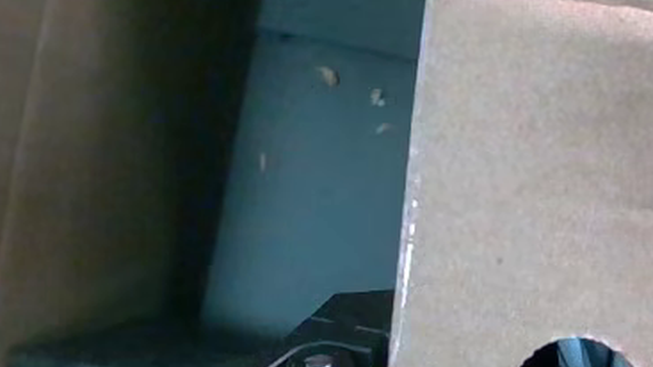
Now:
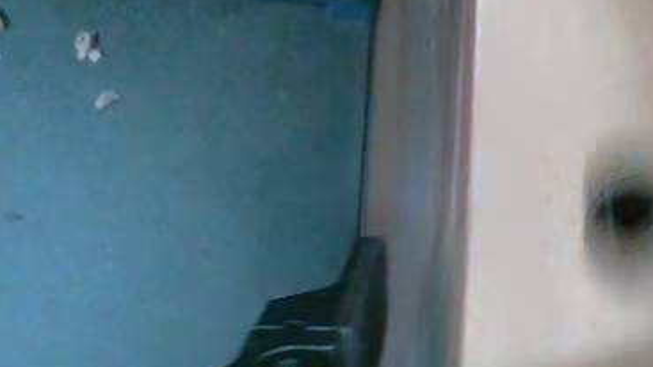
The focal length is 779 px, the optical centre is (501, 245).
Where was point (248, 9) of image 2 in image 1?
hidden
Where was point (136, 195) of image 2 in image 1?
[391, 186]
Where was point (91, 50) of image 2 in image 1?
[379, 100]
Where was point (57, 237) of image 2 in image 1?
[346, 206]
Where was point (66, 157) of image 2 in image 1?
[357, 160]
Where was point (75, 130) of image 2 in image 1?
[364, 145]
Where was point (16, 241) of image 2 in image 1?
[324, 205]
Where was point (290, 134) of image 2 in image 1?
hidden
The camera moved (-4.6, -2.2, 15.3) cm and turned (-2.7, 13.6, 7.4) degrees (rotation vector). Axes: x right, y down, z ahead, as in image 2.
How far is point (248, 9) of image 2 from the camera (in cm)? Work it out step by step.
In image 1: hidden, so can't triangulate
Estimated depth ≈ 27.0 cm
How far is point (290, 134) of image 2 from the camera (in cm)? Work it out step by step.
In image 1: hidden, so can't triangulate
Estimated depth ≈ 27.9 cm
